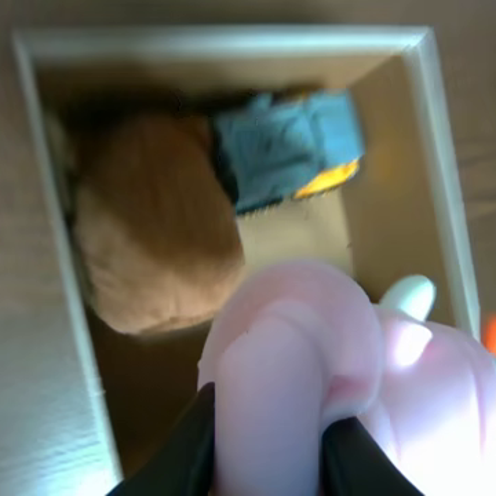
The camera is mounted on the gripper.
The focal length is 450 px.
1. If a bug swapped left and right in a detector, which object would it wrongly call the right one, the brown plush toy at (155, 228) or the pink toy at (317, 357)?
The brown plush toy.
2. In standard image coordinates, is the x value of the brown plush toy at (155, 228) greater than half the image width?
No.
